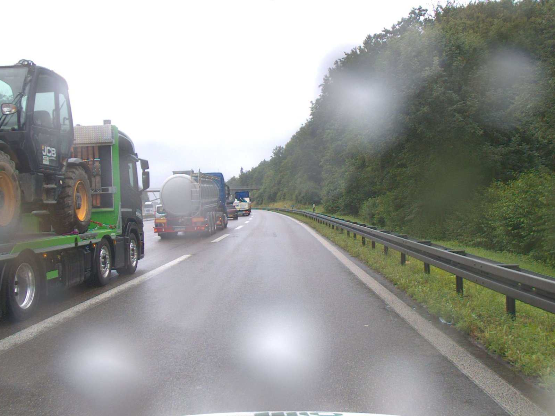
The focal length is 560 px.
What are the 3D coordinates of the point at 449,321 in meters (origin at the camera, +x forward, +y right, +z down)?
(7.32, 2.24, 1.40)

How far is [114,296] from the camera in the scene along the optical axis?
9544mm

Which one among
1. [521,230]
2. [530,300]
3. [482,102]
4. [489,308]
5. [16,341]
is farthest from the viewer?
[482,102]

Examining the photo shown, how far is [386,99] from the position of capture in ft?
90.9

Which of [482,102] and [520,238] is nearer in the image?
[520,238]

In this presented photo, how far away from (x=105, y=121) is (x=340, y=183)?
173 ft

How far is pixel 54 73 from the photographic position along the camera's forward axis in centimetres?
875

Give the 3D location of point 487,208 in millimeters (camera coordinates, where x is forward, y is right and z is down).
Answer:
(20400, 7588, 2)

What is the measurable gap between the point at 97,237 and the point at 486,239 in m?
13.9

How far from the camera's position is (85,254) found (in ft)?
28.7

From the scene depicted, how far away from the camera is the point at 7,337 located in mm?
6473

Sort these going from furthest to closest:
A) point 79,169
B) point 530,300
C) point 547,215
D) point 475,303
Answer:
point 547,215, point 79,169, point 475,303, point 530,300

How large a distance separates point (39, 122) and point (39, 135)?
0.44 m

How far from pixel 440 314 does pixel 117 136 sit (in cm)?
735

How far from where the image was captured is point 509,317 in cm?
674

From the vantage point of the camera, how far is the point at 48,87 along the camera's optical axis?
9.17 meters

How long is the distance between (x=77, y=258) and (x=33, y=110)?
8.12 feet

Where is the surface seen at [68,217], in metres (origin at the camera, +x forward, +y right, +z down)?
(9.40, -3.52, 0.15)

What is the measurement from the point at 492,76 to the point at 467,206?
1158 centimetres

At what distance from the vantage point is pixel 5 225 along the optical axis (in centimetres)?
717

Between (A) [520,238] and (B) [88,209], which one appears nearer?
(B) [88,209]

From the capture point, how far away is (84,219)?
995 cm
